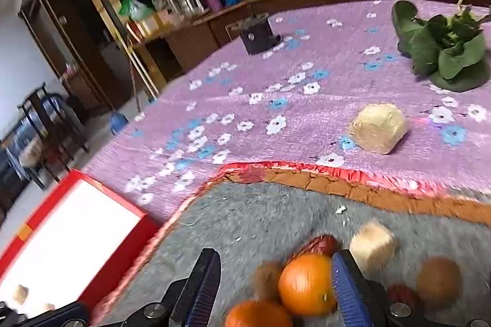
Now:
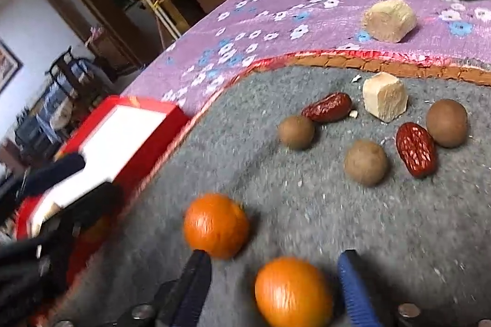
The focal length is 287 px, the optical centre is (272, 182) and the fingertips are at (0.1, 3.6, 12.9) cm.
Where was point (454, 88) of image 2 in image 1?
[446, 227]
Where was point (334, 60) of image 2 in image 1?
[317, 181]
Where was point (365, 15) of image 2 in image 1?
[353, 123]
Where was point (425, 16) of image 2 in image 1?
[415, 115]
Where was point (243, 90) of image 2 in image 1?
[215, 205]
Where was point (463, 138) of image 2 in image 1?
[453, 298]
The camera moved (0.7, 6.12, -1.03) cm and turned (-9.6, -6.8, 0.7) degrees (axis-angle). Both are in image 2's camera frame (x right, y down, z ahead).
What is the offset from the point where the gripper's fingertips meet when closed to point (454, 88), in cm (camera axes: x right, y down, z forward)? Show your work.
In image 1: (446, 227)
Lens distortion: too large to triangulate
Estimated depth: about 14.6 cm
Right of the camera: about 11.4 cm
Down from the camera: about -5.9 cm
Offset = (right, down, depth) - fingertips = (11.4, -5.9, 14.6) - (0.1, 3.6, 12.9) = (11.3, -9.5, 1.7) cm
Between the fingers? no
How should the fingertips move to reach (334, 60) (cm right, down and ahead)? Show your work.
In image 1: (317, 181)
Lens distortion: too large to triangulate
Estimated depth: about 20.7 cm
Right of the camera: about 4.9 cm
Down from the camera: about -9.7 cm
Offset = (right, down, depth) - fingertips = (4.9, -9.7, 20.7) - (0.1, 3.6, 12.9) = (4.8, -13.3, 7.8) cm
Between the fingers? no
